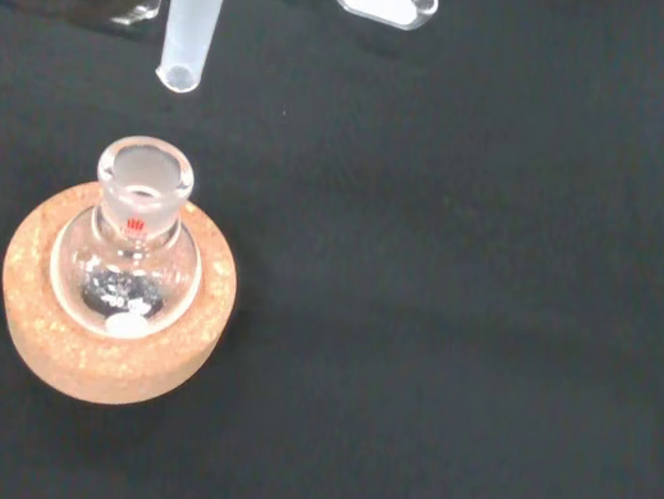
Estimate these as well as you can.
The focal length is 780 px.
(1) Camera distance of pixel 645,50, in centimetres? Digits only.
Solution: 48
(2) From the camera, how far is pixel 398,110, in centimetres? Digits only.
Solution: 40
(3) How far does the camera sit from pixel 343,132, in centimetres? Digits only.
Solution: 38
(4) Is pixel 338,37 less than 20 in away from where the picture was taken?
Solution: yes
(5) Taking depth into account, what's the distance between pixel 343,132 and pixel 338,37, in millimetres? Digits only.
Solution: 61
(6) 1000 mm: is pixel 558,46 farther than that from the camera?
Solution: no
